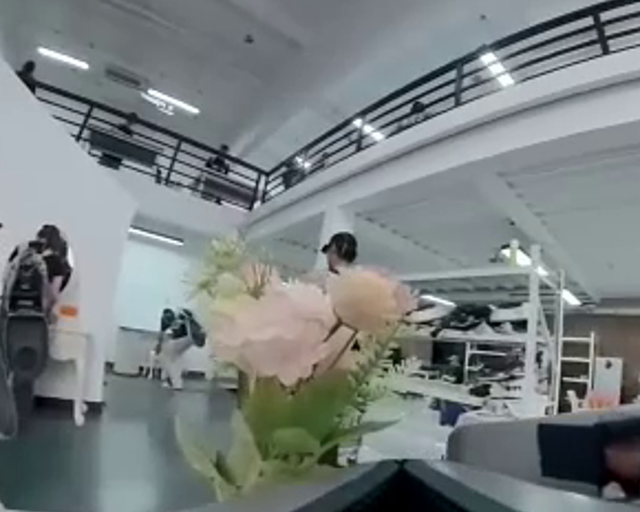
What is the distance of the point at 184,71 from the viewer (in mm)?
6783

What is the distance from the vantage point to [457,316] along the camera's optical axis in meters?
2.152

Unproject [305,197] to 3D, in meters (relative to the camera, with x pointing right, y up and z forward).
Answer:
(-0.178, 0.699, 4.069)

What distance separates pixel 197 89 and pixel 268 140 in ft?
7.222

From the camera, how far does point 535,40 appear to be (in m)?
2.245

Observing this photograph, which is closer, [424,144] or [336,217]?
[424,144]

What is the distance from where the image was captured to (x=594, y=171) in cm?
210.8

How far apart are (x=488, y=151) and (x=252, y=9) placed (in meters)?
5.230

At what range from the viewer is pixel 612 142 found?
147.4 cm

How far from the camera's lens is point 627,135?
1.371 meters

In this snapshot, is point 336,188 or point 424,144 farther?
point 336,188

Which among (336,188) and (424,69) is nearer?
(336,188)

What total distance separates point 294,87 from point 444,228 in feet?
13.100

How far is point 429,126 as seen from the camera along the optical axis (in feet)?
8.228

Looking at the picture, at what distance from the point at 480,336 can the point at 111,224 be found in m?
3.403

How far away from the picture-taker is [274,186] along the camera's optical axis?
5.835 meters

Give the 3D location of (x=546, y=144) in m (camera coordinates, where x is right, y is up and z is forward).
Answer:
(1.362, 0.751, 1.746)
